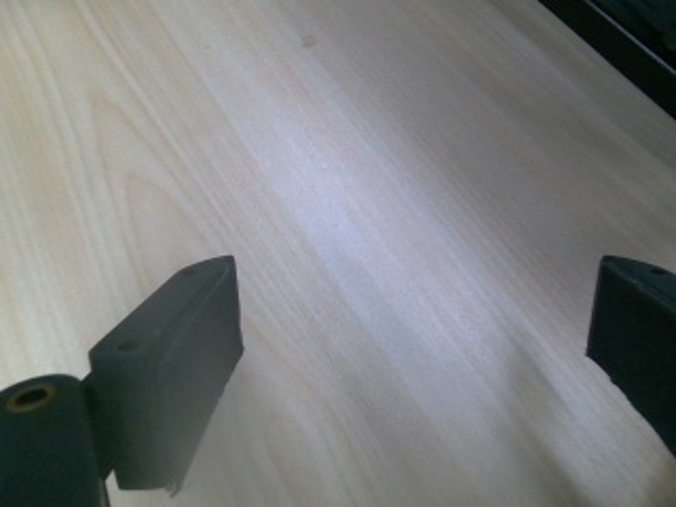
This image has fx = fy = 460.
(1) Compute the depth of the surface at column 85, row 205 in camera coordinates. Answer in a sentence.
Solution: In this image, the depth of the surface at column 85, row 205 is roughly 16.1cm.
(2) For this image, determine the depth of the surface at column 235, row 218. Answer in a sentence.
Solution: The surface at column 235, row 218 lies at roughly 15.2cm from the camera.
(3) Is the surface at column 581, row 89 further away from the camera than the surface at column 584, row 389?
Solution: Yes
